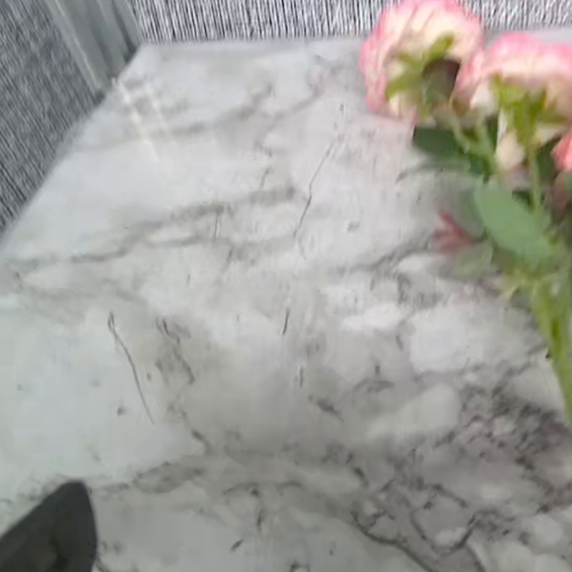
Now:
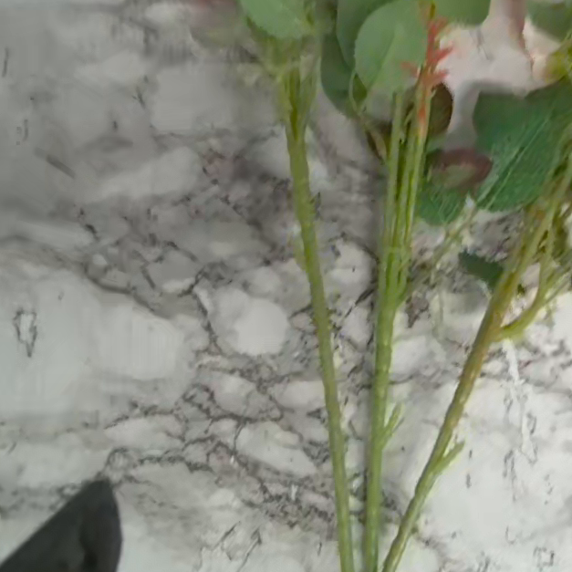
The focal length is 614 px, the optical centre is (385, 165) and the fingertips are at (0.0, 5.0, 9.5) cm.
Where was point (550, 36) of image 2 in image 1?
out of view
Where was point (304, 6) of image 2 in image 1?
[544, 232]
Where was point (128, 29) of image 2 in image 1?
[384, 282]
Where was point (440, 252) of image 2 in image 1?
out of view
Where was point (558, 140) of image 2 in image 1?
out of view
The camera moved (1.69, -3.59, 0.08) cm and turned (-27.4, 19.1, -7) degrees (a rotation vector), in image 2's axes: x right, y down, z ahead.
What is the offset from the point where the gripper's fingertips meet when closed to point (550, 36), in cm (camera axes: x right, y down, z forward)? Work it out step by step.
Match in image 1: out of view, so can't triangulate
Depth by eye ≈ 28.3 cm
Right of the camera ≈ 7.6 cm
Down from the camera ≈ -5.6 cm
Offset = (right, down, depth) - fingertips = (7.6, -5.6, 28.3) - (0.0, 5.0, 9.5) = (7.6, -10.6, 18.8) cm
Between the fingers? no
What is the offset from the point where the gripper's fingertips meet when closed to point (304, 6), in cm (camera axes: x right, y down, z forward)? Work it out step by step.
Match in image 1: (544, 232)
Lens distortion: small, but non-square pixels can throw off triangulation
Depth by eye ≈ 25.0 cm
Right of the camera ≈ -3.3 cm
Down from the camera ≈ -6.1 cm
Offset = (right, down, depth) - fingertips = (-3.3, -6.1, 25.0) - (0.0, 5.0, 9.5) = (-3.3, -11.1, 15.5) cm
Between the fingers? no
